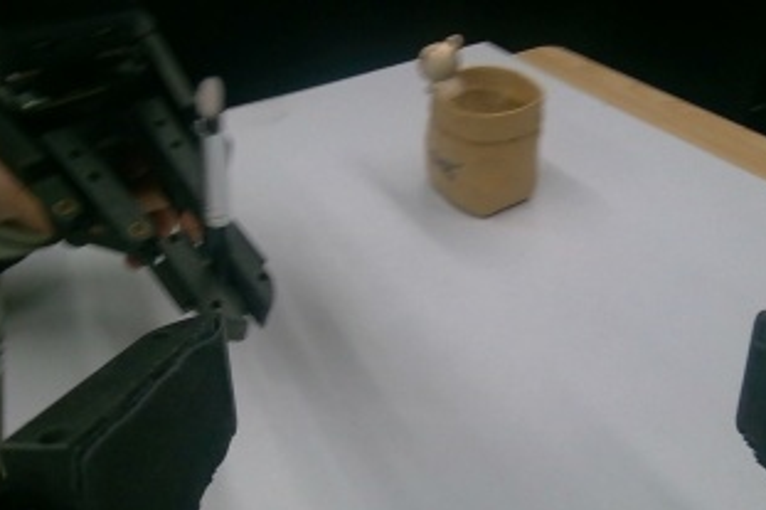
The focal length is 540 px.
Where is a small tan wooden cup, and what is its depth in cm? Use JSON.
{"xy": [483, 117], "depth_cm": 32.3}
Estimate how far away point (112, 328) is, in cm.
30.7
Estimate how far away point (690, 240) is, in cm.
35.1
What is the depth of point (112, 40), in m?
0.192
